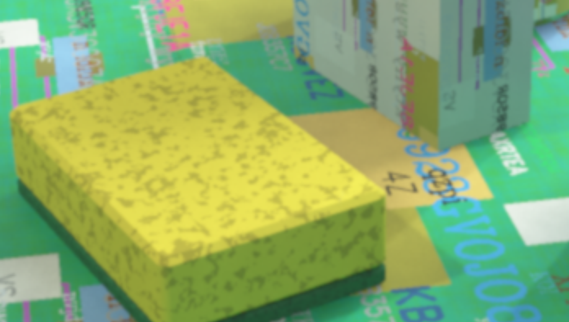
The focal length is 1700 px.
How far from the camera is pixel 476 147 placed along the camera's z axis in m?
0.576

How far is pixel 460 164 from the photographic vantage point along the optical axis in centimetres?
56.7

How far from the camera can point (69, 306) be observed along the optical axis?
19.59 inches

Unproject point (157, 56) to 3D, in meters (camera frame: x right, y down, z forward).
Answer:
(-0.049, -0.040, 0.649)

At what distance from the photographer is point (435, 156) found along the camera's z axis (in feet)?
1.877

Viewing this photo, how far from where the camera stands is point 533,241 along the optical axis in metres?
0.522

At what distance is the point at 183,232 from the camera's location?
471mm

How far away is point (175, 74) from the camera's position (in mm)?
561

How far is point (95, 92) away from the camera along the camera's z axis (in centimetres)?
55.1
